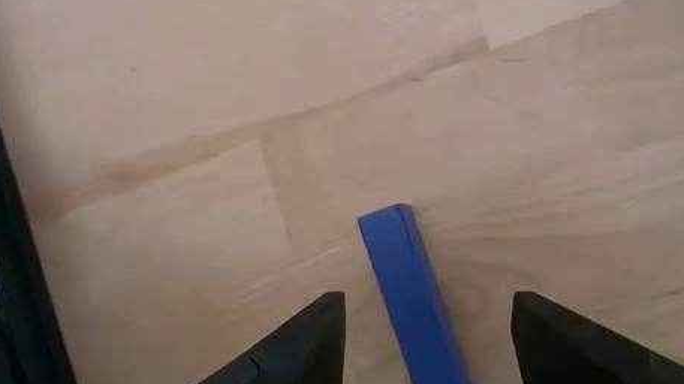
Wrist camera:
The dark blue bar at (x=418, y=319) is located 4.9 cm from the end effector's fingertips.
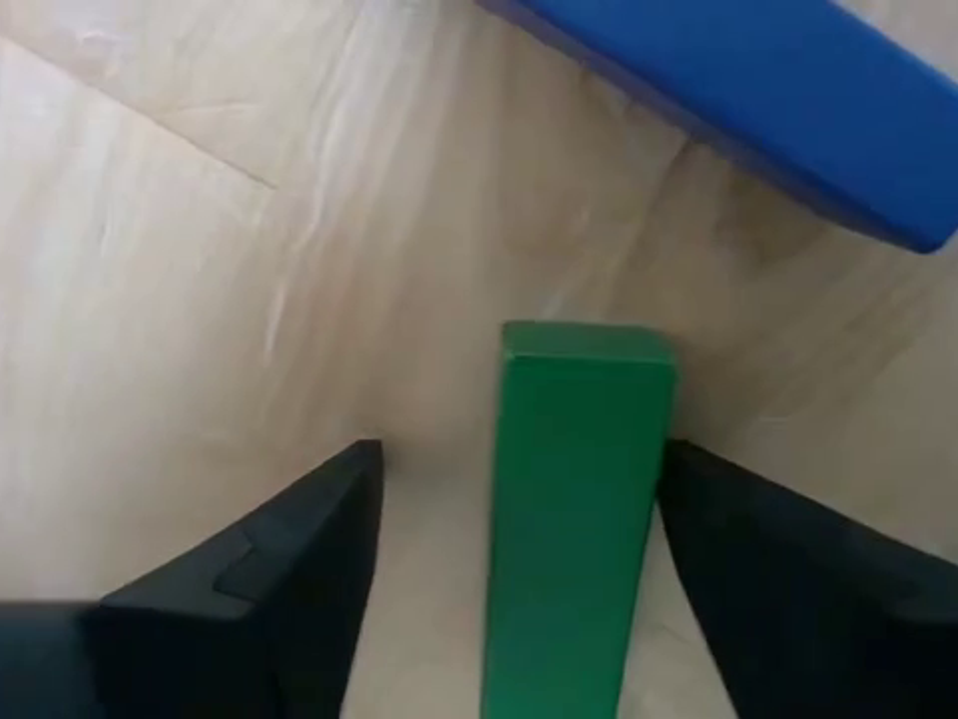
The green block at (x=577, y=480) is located 1.9 cm from the end effector's fingertips.
